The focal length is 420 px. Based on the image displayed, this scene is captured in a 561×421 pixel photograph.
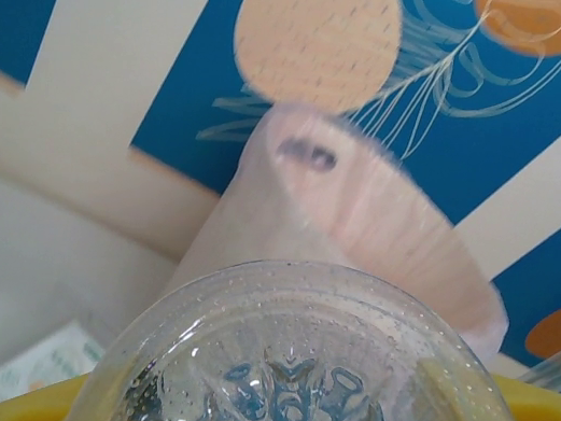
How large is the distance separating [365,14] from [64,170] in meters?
0.397

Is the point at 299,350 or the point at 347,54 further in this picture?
the point at 347,54

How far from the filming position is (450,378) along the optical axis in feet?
0.220

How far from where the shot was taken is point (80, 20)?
0.431 meters

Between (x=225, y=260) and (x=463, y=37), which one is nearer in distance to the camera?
(x=225, y=260)

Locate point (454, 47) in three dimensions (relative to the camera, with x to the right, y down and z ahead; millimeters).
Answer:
(184, -171, 449)

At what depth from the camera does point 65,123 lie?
1.616 feet

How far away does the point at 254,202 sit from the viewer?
29.4 centimetres

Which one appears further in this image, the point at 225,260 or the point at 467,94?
the point at 467,94

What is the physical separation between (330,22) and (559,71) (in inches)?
10.20

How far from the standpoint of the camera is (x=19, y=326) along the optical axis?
0.410 meters

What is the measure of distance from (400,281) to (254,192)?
26.1cm

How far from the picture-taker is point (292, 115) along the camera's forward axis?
1.311 feet

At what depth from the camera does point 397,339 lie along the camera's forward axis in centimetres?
7.1

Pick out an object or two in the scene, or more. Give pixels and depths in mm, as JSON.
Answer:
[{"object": "bin", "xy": [364, 225], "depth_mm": 510}]

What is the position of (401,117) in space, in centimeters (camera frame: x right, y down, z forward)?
(14.0, -10.7, 49.3)

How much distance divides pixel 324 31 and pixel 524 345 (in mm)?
635

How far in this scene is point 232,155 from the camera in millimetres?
519
